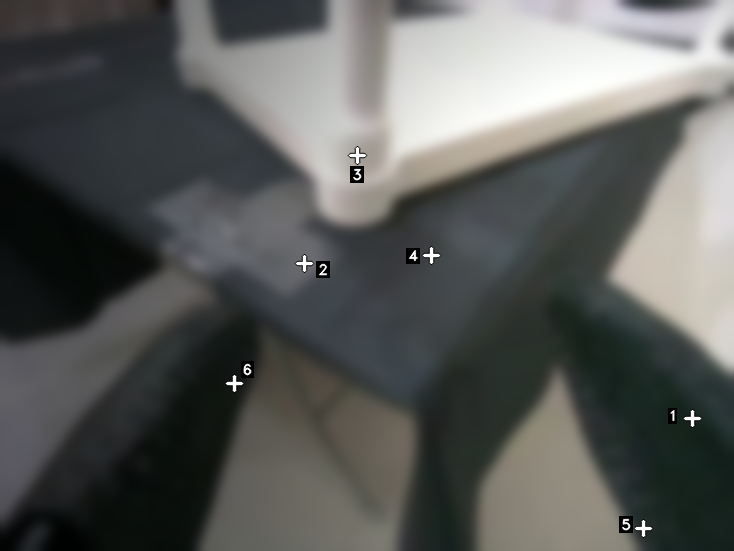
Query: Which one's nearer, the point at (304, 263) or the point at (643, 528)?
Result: the point at (643, 528)
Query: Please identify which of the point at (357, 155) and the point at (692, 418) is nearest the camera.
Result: the point at (692, 418)
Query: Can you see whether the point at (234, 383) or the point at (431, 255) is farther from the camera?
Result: the point at (431, 255)
